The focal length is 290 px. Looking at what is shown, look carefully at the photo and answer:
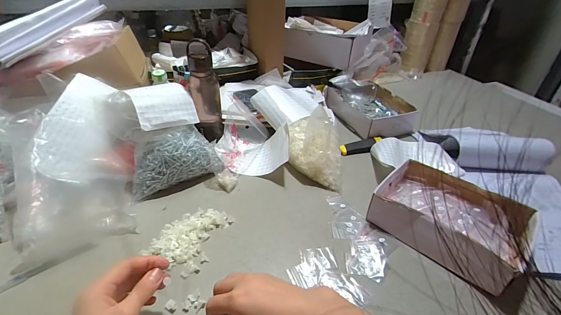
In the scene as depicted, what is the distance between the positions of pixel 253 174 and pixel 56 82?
1.576 ft

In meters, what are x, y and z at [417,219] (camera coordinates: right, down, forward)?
(0.227, 0.102, 0.474)

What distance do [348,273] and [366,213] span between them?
0.419 feet

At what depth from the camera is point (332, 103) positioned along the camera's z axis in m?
0.876

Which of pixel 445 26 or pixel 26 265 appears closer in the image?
pixel 26 265

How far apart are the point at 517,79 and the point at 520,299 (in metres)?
2.257

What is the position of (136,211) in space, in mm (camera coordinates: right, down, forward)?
(-265, 99, 525)

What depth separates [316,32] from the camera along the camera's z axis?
2.983 ft

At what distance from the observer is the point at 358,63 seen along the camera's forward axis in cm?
91.3

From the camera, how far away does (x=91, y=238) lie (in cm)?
48.5

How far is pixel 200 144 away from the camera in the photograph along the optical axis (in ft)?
1.981

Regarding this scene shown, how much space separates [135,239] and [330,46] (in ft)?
2.528

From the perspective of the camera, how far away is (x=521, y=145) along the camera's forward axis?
2.160ft

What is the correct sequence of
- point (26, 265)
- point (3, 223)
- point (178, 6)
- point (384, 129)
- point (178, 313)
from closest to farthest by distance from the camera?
point (178, 313)
point (26, 265)
point (3, 223)
point (384, 129)
point (178, 6)

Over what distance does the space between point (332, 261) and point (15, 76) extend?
769 mm

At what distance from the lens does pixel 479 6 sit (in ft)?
4.265

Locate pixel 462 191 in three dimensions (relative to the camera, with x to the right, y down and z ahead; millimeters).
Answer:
(339, 64, 534)

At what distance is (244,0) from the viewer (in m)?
0.904

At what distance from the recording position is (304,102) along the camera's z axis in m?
0.767

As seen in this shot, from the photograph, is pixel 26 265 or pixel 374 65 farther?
pixel 374 65

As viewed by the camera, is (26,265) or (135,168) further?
(135,168)

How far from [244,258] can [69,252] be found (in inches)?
11.08

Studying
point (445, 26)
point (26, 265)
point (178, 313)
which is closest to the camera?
point (178, 313)
